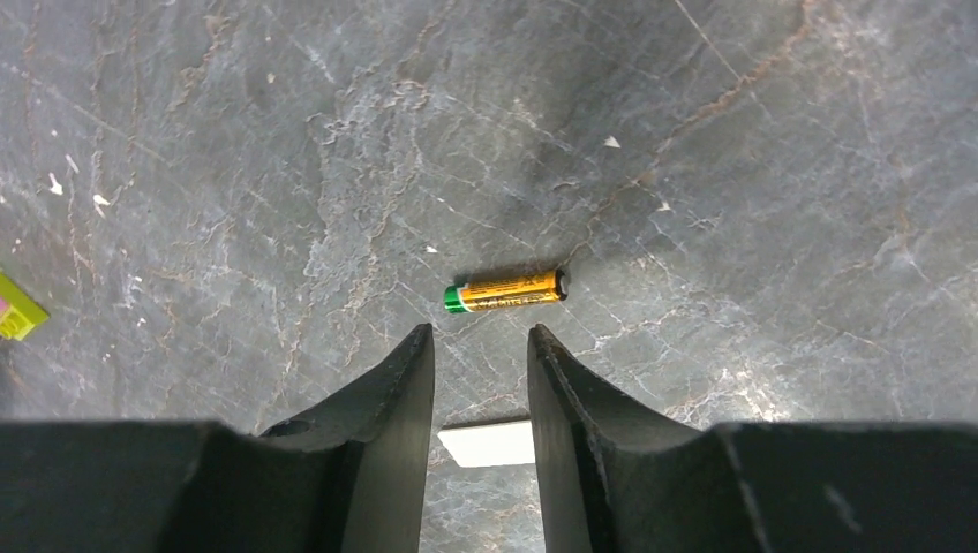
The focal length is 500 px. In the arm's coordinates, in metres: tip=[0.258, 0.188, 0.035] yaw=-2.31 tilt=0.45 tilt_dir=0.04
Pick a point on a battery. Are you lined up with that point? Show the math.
Battery: at (534, 288)
Where the gripper would land: (503, 294)
Gap right in the picture ≈ 0.011 m
Gap up in the picture ≈ 0.004 m
Picture right, in the arm's axes = (cos(yaw), sin(yaw)) = (cos(-2.31), sin(-2.31)) = (-0.674, -0.739)
Picture up, in the arm's axes = (-sin(yaw), cos(yaw)) = (0.739, -0.674)
Move = gap right × picture right + gap up × picture up = 0.011 × (-0.674, -0.739) + 0.004 × (0.739, -0.674) = (-0.004, -0.011) m
New position = tip + move = (0.258, 0.188) + (-0.004, -0.011) = (0.254, 0.177) m
Distance to move = √((-0.004)² + (-0.011)²) = 0.012 m
Lined up (within 0.02 m)? 0.012 < 0.02, so yes
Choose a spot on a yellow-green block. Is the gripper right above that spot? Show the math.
Yellow-green block: at (25, 322)
Where the gripper would land: (503, 294)
Gap right in the picture ≈ -0.286 m
Gap up in the picture ≈ -0.082 m
Picture right, in the arm's axes = (cos(yaw), sin(yaw)) = (cos(-2.31), sin(-2.31)) = (-0.674, -0.739)
Picture up, in the arm's axes = (-sin(yaw), cos(yaw)) = (0.739, -0.674)
Move = gap right × picture right + gap up × picture up = -0.286 × (-0.674, -0.739) + (-0.082) × (0.739, -0.674) = (0.132, 0.267) m
New position = tip + move = (0.258, 0.188) + (0.132, 0.267) = (0.390, 0.455) m
Distance to move = √(0.132² + 0.267²) = 0.298 m
Lined up (within 0.02 m)? 0.298 ≥ 0.02, so no
